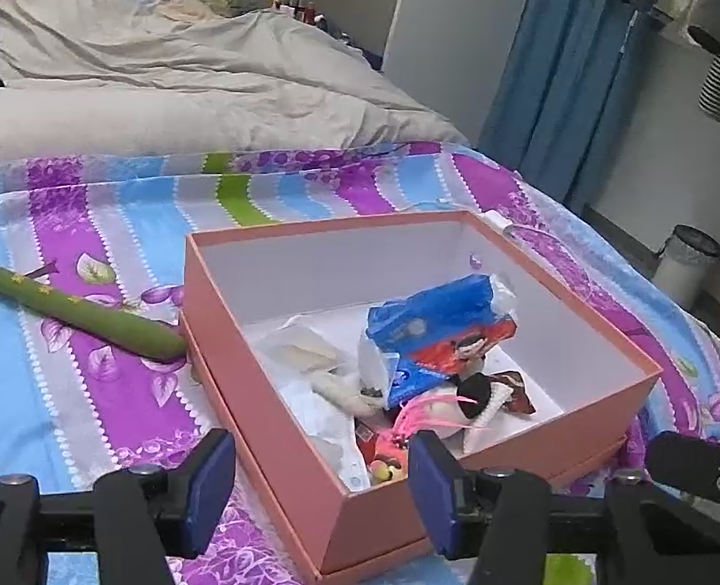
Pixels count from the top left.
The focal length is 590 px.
Q: Give me the direct distance from the green long-handled soft toy at (7, 277) to the grey duvet at (134, 71).
A: Approximately 62.6 cm.
Q: How far into the scene is the green long-handled soft toy at (7, 277), counting from the camera?
A: About 53.7 cm.
Q: Give the depth of the open salmon-pink box at (388, 506) relative to the camera.
A: That's 34.5 cm.
Q: Give an estimate of the distance between the spot at pixel (141, 52) and the open salmon-pink box at (388, 506).
A: That's roughly 101.7 cm.
